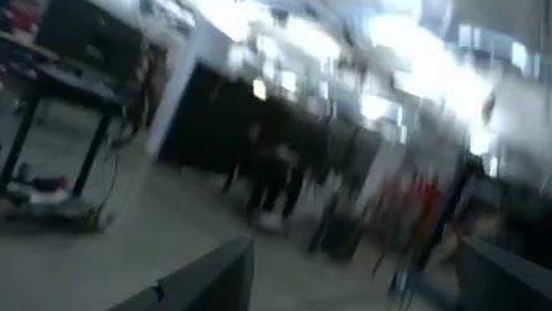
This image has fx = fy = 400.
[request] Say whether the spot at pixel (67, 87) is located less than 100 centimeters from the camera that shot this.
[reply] No
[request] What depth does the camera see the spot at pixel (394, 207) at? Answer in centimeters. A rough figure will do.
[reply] 351 centimeters
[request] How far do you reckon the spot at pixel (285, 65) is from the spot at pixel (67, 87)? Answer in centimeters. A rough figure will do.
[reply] 196 centimeters
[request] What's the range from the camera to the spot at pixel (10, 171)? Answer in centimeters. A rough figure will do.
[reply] 260 centimeters
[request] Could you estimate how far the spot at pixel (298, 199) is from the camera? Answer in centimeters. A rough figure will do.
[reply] 382 centimeters
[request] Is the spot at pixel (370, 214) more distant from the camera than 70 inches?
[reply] Yes
